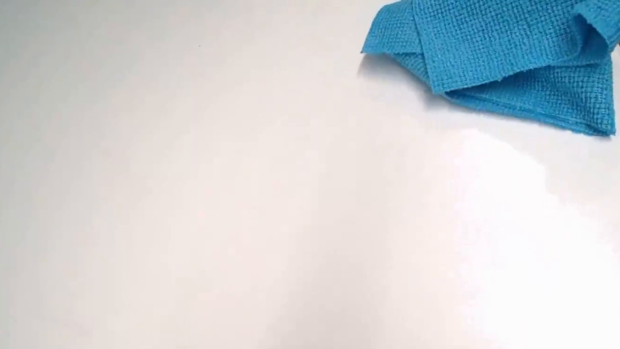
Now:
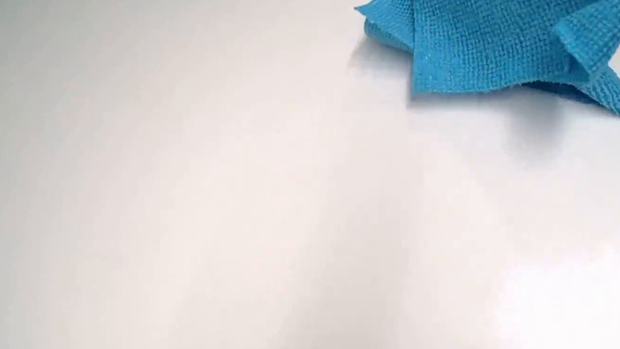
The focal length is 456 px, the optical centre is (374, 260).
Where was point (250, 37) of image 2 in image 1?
[221, 89]
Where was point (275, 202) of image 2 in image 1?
[245, 264]
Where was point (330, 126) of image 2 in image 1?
[300, 184]
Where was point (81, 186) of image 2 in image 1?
[50, 244]
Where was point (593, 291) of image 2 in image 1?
out of view
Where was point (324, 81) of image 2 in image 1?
[294, 137]
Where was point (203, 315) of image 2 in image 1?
out of view
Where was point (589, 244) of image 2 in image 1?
[558, 308]
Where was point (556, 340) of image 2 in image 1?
out of view
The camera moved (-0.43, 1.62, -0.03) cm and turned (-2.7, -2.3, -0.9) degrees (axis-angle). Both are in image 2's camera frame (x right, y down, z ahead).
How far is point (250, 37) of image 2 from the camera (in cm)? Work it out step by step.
Same point in image 1: (221, 89)
Lens distortion: too large to triangulate
Estimated depth ≈ 24.1 cm
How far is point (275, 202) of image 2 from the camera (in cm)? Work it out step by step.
Same point in image 1: (245, 264)
Lens distortion: small
Corrected for the turn = (245, 264) rotated by (2.7, 2.3, 0.9) degrees = (265, 241)
Parallax in y = 241 - 202 = 39 px
Pixels from centre = 241 - 260 = -19 px
Depth = (focal length * move down - pixels from centre * move ahead) / parallax = (456 * 1.62 - (-19) * (-0.03)) / 39 = (738.72 - 0.57) / 39 = 738.15 / 39 = 18.9 cm
